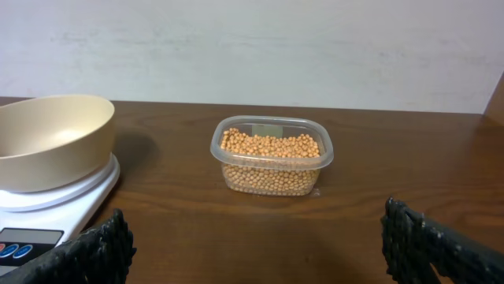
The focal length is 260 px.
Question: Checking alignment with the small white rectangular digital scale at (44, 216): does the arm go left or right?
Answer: left

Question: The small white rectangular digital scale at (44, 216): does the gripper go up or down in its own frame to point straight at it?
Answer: down

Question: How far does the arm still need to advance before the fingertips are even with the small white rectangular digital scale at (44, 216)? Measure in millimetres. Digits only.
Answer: 149

